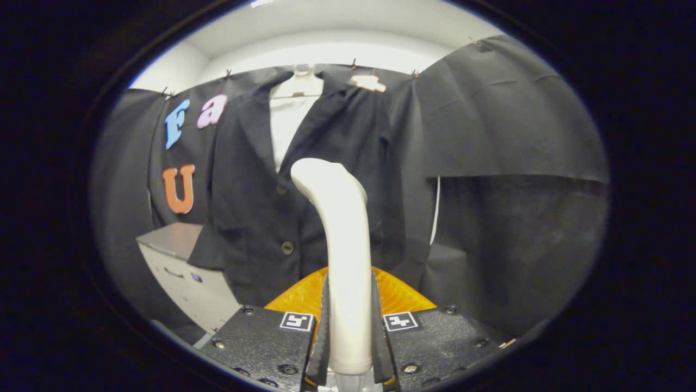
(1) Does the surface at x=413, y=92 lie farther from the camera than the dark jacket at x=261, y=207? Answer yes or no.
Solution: Yes.
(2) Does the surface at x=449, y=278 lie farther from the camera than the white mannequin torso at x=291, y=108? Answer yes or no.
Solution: Yes.
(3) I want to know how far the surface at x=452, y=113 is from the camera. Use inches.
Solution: It's roughly 21.9 in from the lens.
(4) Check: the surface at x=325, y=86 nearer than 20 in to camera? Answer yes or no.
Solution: Yes.
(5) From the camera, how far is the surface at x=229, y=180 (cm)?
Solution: About 27.8 cm.
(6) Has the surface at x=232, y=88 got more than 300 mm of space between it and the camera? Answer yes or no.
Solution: Yes.
